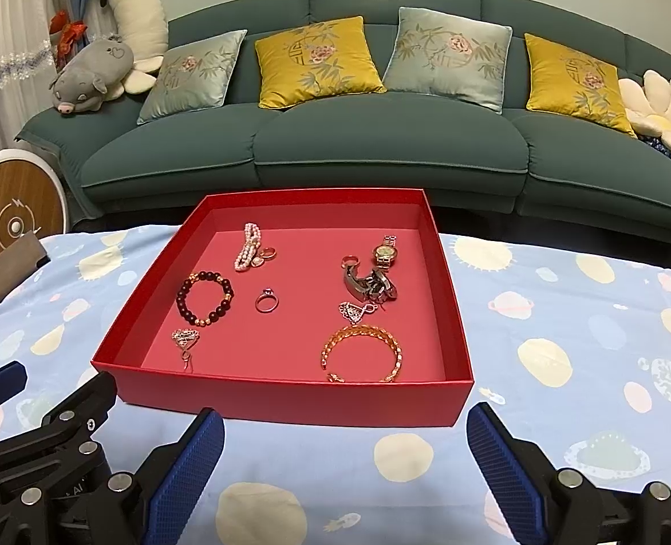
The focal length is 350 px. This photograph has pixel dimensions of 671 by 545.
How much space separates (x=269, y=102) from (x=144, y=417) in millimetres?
1099

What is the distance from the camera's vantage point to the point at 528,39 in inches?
38.78

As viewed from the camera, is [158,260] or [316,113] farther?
[316,113]

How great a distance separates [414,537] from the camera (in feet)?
0.47

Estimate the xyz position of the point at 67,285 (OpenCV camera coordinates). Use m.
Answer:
(-0.334, 0.007, 0.347)

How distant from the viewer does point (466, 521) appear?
0.478 ft

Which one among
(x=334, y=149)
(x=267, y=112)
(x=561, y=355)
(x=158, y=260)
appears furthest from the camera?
(x=267, y=112)

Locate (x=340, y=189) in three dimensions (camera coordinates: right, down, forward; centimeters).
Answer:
(0.5, -8.6, 35.9)

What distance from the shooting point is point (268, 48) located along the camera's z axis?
1.11 meters

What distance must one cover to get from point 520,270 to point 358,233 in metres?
0.17

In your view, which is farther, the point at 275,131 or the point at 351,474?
the point at 275,131

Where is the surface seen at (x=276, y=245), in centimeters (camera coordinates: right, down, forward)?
(-6.2, -2.9, 36.9)

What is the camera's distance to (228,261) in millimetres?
350

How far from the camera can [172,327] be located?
10.97 inches

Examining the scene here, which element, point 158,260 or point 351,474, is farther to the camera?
point 158,260

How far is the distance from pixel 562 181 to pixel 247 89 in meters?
1.12

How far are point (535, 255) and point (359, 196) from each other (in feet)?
0.65

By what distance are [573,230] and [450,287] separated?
941 mm

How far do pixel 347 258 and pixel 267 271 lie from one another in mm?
78

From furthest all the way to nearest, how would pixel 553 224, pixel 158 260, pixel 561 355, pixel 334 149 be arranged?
pixel 553 224, pixel 334 149, pixel 158 260, pixel 561 355

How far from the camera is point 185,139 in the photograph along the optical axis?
0.92m

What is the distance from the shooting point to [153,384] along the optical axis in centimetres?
19.2

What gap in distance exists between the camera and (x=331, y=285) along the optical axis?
1.025 ft
